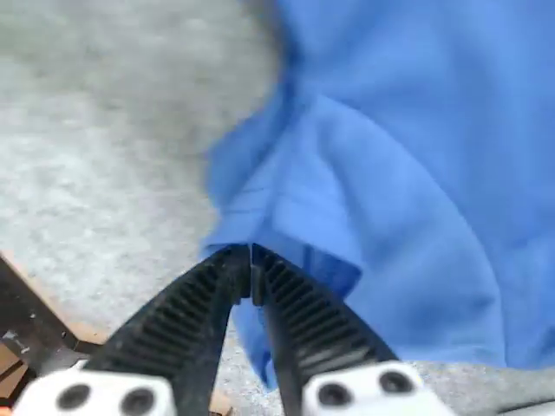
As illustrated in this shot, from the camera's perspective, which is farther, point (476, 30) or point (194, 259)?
point (194, 259)

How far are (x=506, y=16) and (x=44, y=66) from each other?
13.1cm

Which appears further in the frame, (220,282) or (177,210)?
(177,210)

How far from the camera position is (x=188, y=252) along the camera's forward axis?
163mm

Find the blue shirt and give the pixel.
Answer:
(408, 190)

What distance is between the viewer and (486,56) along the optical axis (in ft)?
0.348

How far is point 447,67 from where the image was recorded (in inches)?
4.21

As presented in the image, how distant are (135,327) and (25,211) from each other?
0.319ft

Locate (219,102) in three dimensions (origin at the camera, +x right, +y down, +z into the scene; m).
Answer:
(-0.016, -0.031, 0.123)

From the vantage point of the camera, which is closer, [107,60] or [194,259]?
[107,60]

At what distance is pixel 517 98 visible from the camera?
4.35 inches

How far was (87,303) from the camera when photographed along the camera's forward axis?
190 millimetres

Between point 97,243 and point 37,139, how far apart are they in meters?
0.048

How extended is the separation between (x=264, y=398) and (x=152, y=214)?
133 millimetres

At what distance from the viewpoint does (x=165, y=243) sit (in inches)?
6.35

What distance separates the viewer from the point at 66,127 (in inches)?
5.28

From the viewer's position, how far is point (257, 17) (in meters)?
0.108

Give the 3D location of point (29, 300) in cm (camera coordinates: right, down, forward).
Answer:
(-11.5, 4.6, 18.8)
